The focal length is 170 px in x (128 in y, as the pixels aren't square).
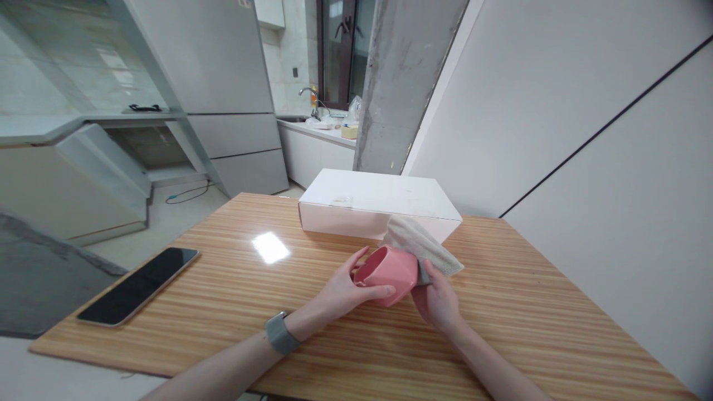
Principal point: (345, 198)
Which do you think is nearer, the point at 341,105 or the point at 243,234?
the point at 243,234

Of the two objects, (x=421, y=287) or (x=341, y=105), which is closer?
(x=421, y=287)

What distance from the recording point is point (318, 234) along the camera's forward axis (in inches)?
17.23

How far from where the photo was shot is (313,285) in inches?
12.65

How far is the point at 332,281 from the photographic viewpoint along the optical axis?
261mm

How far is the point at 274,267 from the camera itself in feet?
1.185

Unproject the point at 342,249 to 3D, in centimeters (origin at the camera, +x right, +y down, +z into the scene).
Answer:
(-0.6, 15.6, 40.1)

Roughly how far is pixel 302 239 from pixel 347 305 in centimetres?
23.0

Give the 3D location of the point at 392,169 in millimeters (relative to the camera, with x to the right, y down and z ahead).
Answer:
(193, -154, 708)

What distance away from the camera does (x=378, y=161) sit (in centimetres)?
74.6

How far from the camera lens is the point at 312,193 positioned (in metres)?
0.404

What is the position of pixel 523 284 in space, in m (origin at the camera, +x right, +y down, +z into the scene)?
(0.371, 0.239, 0.360)

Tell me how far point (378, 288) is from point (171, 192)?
7.968ft

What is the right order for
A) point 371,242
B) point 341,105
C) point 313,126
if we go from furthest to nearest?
point 341,105
point 313,126
point 371,242

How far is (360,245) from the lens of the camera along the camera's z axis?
0.412 metres

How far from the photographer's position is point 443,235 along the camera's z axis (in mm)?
380

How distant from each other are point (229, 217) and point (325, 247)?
294 mm

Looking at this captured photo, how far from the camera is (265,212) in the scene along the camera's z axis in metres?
0.504

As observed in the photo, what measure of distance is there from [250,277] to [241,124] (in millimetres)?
1350

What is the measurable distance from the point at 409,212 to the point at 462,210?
0.609m

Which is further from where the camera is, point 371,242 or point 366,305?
point 371,242

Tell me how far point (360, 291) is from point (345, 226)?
19.7cm

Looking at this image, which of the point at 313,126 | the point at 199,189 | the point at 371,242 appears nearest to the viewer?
the point at 371,242
